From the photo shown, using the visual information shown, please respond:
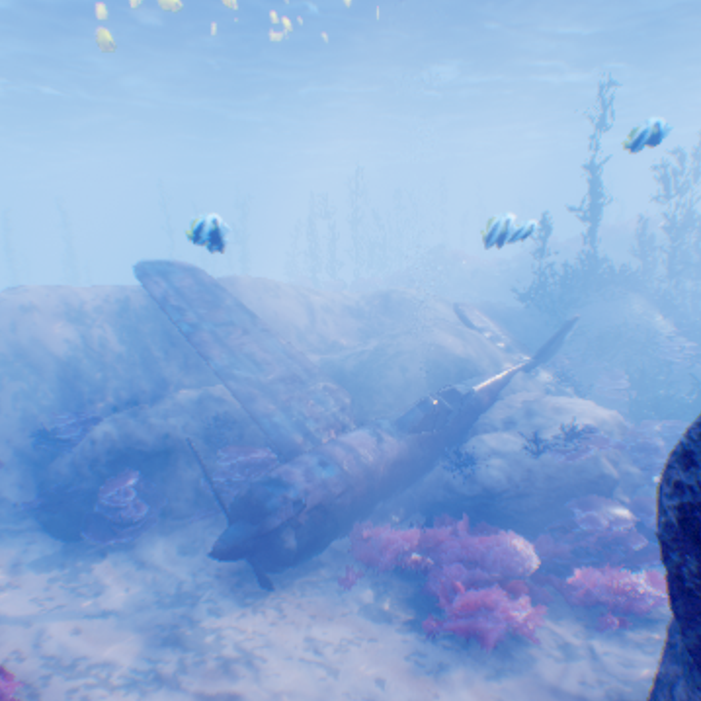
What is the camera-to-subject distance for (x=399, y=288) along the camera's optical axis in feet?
65.2

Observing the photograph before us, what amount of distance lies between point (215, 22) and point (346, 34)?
18.0 ft

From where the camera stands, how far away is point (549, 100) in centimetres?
4200

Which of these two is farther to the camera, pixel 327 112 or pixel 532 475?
pixel 327 112

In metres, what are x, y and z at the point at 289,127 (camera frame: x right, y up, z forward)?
(-4.58, 17.17, 48.94)

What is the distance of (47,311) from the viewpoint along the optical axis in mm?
14608

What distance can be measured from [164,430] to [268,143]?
160 feet

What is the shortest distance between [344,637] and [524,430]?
5.66 metres

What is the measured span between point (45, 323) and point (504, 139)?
53.6 metres

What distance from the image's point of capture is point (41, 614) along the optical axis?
858 cm

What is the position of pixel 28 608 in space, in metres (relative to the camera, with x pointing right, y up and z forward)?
(-4.40, -3.55, 8.72)

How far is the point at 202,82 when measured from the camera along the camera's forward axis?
34.3m

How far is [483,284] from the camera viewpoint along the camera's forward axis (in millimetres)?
31903

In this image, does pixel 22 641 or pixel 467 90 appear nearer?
pixel 22 641

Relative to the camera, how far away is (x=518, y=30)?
2700 centimetres

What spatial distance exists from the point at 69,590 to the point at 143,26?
75.8ft

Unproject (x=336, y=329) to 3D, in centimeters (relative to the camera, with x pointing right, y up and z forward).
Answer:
(-35, 59, 1783)

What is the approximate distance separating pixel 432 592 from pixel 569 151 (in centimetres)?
7098

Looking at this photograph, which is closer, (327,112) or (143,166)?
(327,112)

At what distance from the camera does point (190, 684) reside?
7123 millimetres

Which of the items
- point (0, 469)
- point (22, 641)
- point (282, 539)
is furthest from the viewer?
point (0, 469)

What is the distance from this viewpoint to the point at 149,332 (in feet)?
49.9

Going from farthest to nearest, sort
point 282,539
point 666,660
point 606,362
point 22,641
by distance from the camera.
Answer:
point 606,362 > point 282,539 > point 22,641 > point 666,660
